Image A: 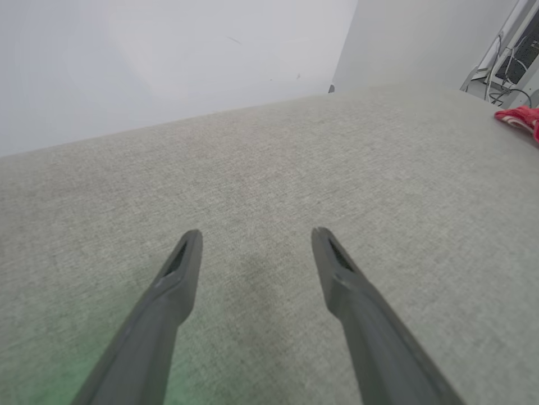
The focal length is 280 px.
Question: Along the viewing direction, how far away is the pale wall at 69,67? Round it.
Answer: Approximately 25 cm.

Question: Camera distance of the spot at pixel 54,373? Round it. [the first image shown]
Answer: Approximately 9 cm.

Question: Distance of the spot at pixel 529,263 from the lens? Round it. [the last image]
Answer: Approximately 16 cm.

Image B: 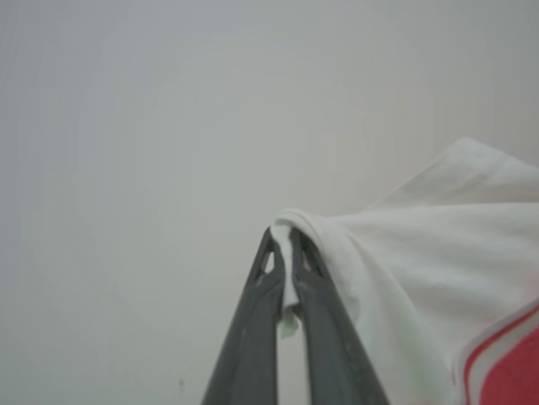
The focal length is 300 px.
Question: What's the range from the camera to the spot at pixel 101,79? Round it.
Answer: Approximately 30 cm.

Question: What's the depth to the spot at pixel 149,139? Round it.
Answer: Approximately 31 cm.

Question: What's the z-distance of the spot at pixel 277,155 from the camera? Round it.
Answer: Approximately 31 cm.

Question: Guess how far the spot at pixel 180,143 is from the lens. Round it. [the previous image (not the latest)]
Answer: Approximately 20 cm.

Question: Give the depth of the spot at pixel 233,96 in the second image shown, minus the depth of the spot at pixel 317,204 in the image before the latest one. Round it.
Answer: 13 cm.

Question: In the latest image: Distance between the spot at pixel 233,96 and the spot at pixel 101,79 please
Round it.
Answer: Approximately 13 cm.

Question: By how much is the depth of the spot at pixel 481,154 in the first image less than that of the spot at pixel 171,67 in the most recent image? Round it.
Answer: 5 cm.

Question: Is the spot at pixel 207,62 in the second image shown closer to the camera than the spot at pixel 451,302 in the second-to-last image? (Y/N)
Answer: N.

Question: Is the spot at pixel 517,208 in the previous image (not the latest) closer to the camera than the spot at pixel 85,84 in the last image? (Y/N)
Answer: Y.

